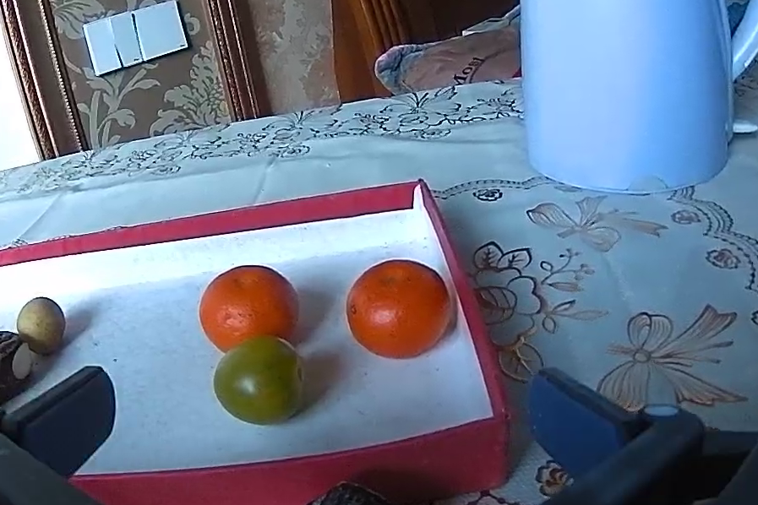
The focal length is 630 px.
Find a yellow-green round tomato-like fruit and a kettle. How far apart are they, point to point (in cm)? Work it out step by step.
Yellow-green round tomato-like fruit: pixel (257, 379), depth ≈ 22.0 cm
Kettle: pixel (633, 63), depth ≈ 33.4 cm
Difference across the image ≈ 25.7 cm
Depth difference = 33.4 - 22.0 = 11.4 cm
Total distance = √(difference across the image² + depth difference²) = √(25.7² + 11.4²) = 28.1 cm
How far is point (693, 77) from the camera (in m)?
0.330
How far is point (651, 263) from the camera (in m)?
0.279
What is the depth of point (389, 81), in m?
1.169
